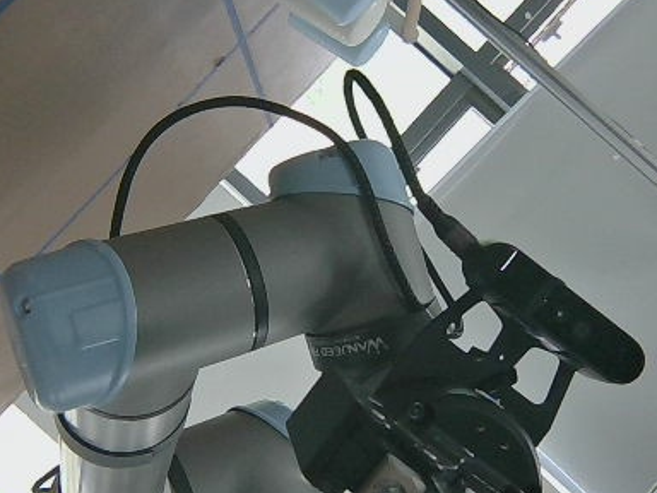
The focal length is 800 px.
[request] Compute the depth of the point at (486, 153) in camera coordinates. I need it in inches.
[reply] 104.5in
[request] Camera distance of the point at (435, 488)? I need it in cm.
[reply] 27.7cm
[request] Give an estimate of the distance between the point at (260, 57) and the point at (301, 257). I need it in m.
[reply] 0.707m
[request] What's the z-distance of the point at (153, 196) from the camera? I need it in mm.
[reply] 1145mm
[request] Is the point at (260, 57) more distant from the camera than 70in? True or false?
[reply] false
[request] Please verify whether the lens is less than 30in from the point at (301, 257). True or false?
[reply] true
